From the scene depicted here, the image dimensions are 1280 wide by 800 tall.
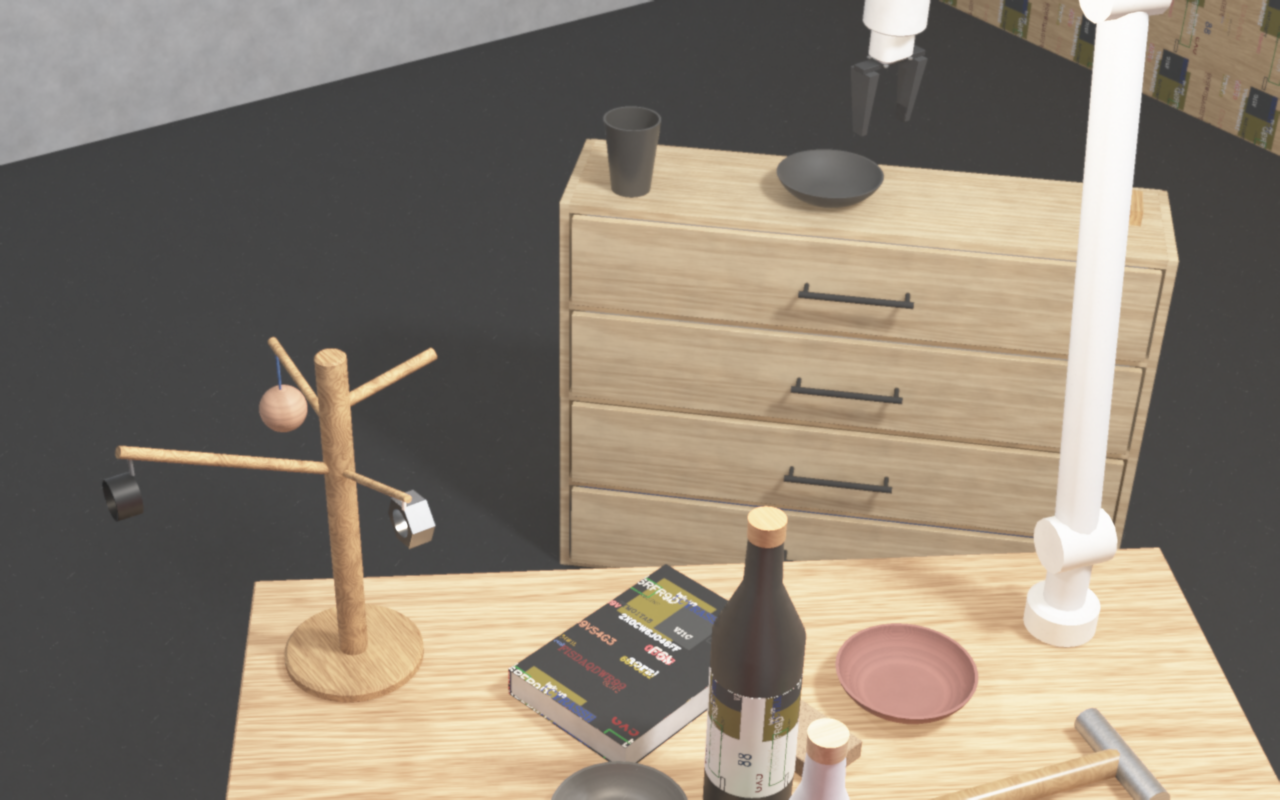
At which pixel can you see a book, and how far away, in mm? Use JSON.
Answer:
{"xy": [627, 668], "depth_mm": 1699}

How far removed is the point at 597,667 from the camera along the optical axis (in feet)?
5.573

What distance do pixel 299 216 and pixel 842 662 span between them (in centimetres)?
266.5

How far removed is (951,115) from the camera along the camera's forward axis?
182.87 inches

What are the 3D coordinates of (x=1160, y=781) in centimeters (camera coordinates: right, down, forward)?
(45.4, 33.3, 163.7)

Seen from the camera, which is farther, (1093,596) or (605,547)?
(605,547)

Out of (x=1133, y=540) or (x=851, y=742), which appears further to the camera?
(x=1133, y=540)

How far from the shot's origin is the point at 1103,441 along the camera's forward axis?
5.535ft

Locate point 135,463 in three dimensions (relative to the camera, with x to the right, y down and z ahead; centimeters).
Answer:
(-90.0, 11.3, 334.6)

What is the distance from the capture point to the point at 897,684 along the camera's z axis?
172.8cm

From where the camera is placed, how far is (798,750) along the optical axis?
1.630 m

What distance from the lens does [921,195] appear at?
2808 millimetres

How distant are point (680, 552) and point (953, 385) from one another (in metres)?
0.549

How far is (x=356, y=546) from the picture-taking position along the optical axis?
1667 mm

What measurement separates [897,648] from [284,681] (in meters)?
0.569

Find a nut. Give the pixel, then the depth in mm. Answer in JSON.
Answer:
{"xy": [411, 520], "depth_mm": 1527}

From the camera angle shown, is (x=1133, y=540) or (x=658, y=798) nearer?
(x=658, y=798)

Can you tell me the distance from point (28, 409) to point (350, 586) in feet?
6.572

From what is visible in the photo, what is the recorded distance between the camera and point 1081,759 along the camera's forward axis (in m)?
1.621
